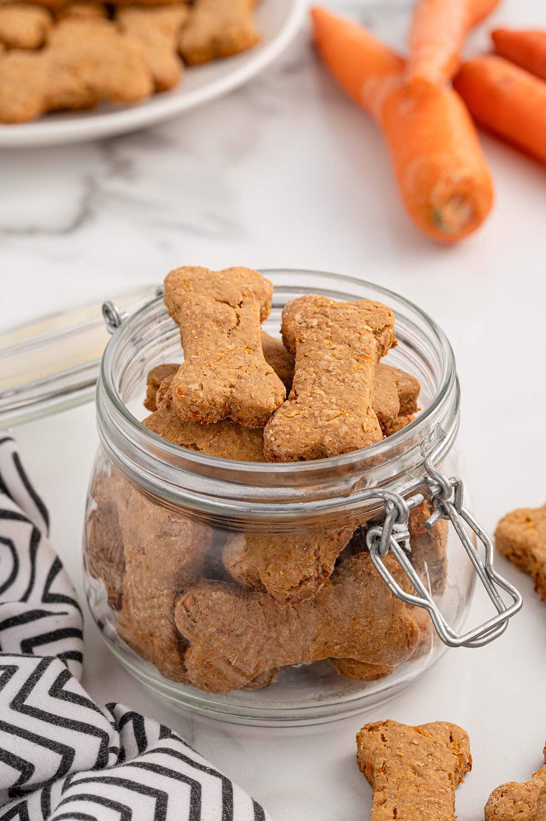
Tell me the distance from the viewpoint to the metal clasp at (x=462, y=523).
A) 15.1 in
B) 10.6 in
A)
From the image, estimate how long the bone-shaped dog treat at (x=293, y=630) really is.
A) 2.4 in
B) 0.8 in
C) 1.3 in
A)
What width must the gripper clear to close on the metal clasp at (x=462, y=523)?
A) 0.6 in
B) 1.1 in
B)
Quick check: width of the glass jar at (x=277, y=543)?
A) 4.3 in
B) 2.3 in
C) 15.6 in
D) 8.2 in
A)
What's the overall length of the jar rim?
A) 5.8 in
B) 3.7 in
B)
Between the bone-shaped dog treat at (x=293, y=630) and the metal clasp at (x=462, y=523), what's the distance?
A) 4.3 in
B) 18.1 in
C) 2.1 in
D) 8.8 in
C)
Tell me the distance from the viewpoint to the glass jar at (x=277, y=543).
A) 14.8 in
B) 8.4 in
A)
